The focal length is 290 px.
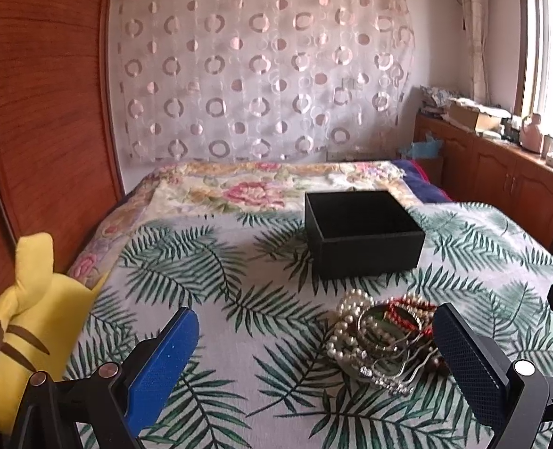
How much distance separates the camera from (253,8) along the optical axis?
163.4cm

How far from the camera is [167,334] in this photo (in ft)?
0.303

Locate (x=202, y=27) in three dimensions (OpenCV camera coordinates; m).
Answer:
(-0.581, -1.388, 1.674)

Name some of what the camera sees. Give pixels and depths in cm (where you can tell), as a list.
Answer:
- bed (268, 382): 22.0 cm
- black box (363, 232)
- yellow plush toy (28, 321)

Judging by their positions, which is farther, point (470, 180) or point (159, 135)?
point (159, 135)

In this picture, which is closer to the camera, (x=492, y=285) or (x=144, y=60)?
(x=492, y=285)

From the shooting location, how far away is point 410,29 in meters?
1.706

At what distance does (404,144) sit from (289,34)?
129.8 cm

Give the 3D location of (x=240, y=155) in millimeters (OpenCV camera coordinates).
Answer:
(-285, -524, 2175)

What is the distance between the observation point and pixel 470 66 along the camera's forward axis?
5.263ft

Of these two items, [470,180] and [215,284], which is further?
[470,180]

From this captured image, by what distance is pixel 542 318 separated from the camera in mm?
224

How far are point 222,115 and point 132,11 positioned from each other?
3.803 ft

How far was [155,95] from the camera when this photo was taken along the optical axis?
1.884 metres

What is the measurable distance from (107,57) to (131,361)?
140.2 cm

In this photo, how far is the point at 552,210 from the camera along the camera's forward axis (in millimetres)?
899

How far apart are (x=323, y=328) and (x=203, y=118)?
204.6 centimetres

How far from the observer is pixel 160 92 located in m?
1.879
